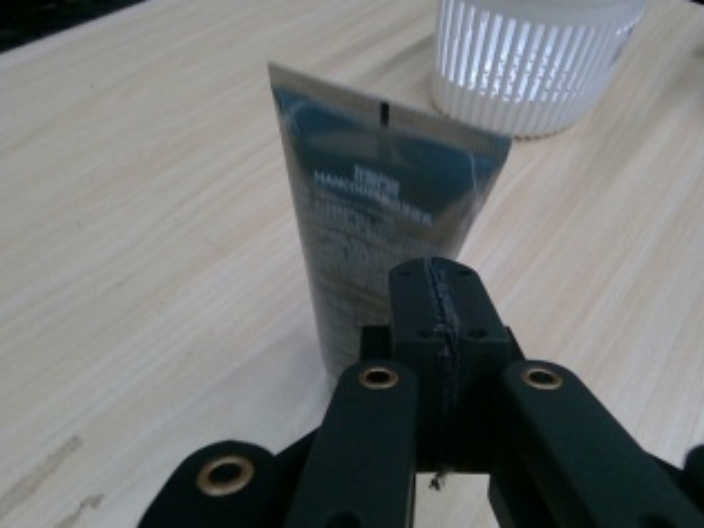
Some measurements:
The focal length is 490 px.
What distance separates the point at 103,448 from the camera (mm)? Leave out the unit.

207

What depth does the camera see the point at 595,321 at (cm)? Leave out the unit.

24.3

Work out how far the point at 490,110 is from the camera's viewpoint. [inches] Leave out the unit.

12.5

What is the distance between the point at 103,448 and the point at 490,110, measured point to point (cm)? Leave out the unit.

28.5

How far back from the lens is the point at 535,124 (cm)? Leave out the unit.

31.9

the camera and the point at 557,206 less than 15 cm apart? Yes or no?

no

